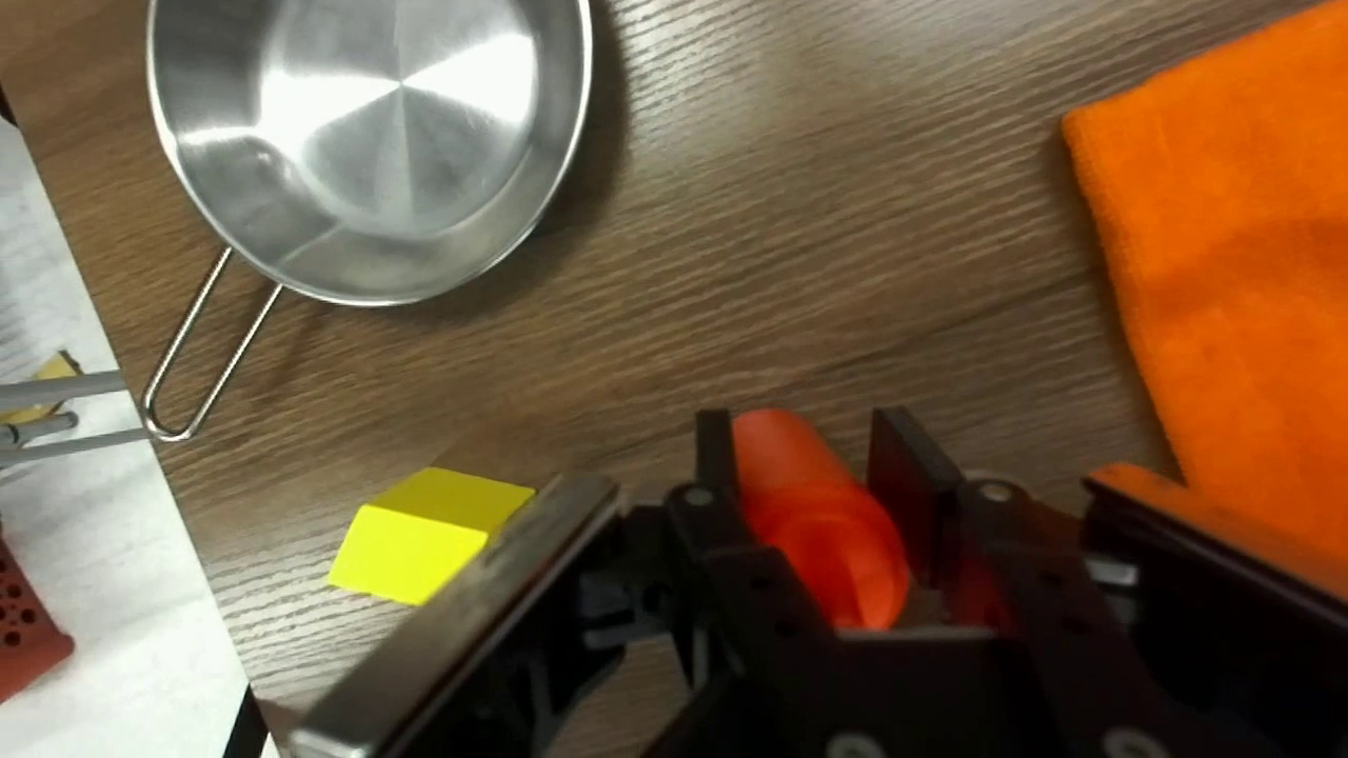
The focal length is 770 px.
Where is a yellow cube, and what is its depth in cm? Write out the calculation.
Location: (425, 535)
Opposite edges: (352, 591), (478, 476)
Apparent size = sqrt((478 - 352)**2 + (591 - 476)**2) = 171 px
Physical size ~ 5.1 cm
Distance from the camera = focal length * physical size / apparent size = 770 * 5.1 / 171 = 23.0 cm
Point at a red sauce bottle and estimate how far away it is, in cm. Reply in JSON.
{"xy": [820, 515], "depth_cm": 13.6}
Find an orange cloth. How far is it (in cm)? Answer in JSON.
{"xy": [1242, 262], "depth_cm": 20.3}
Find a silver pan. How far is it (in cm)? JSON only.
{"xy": [370, 146], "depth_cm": 24.7}
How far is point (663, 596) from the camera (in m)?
0.122
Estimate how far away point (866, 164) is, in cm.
22.4
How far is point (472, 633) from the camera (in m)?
0.092
